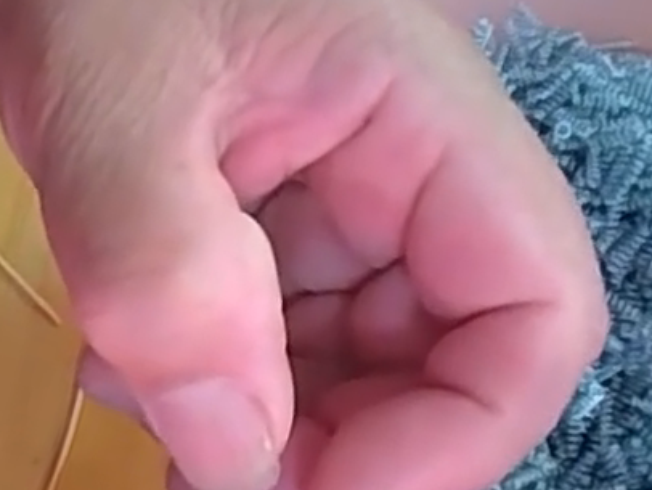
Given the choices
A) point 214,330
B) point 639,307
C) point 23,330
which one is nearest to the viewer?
point 214,330

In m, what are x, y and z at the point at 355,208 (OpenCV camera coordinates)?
(0.004, -0.005, 0.135)

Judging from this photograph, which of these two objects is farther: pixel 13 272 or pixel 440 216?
pixel 13 272

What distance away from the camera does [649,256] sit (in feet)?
0.700

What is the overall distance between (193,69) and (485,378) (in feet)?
0.171

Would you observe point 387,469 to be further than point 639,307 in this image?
No

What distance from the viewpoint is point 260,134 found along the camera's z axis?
0.432ft

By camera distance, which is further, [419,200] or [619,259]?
[619,259]

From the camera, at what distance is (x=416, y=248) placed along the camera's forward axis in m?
0.130

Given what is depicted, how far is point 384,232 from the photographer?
0.135 metres

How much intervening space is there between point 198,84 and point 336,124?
1.8 centimetres

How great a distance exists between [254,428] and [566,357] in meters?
0.038

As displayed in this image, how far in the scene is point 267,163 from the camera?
134mm

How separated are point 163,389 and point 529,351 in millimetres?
44

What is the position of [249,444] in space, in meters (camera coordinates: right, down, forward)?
(-0.009, 0.024, 0.125)

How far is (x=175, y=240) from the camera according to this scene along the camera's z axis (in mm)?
115

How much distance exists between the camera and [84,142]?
0.120m

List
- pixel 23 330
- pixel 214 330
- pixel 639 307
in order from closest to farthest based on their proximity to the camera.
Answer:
pixel 214 330 → pixel 639 307 → pixel 23 330

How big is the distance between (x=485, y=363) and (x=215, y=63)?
0.050m

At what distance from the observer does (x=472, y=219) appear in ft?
0.406

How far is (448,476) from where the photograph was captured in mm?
122

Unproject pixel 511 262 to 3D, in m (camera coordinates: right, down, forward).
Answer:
(0.022, 0.002, 0.123)
